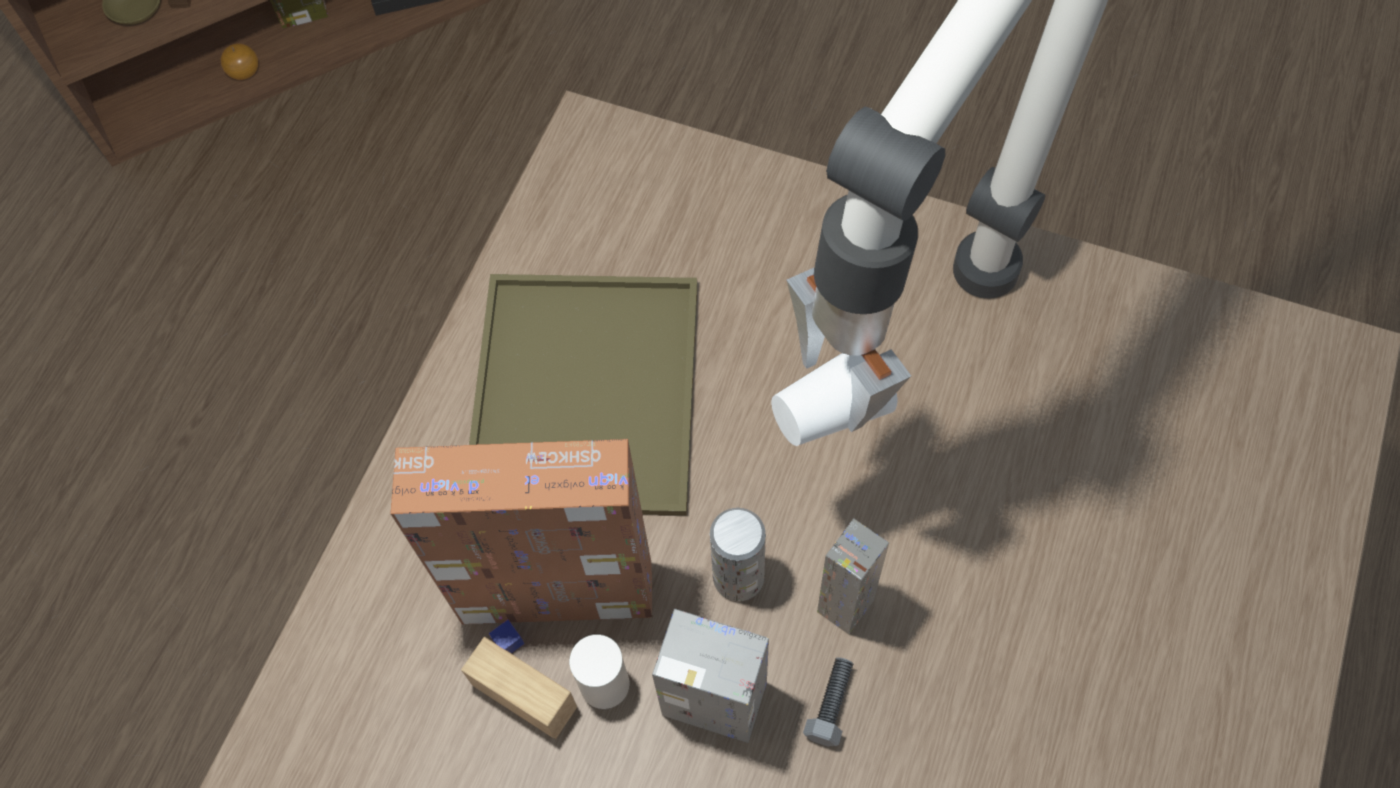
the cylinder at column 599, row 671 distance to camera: 4.2 feet
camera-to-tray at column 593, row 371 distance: 5.0 feet
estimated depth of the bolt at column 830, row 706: 4.4 feet
